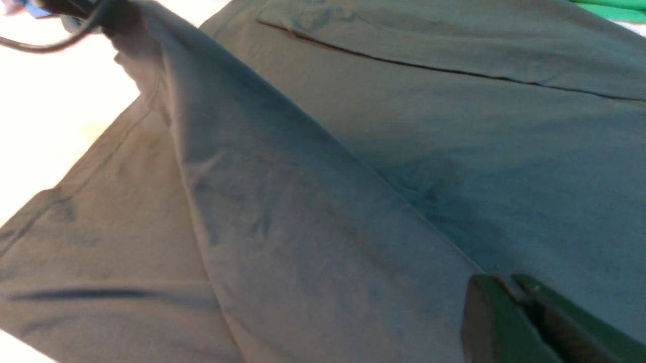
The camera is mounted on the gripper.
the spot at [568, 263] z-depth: 35.8 centimetres
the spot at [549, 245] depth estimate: 36.9 centimetres
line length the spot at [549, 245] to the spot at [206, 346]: 28.3 centimetres
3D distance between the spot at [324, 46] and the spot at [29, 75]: 38.6 centimetres
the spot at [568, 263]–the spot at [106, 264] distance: 38.9 centimetres
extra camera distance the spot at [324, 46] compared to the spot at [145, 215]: 10.8 centimetres
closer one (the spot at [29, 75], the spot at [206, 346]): the spot at [206, 346]
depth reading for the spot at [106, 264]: 41.2 centimetres
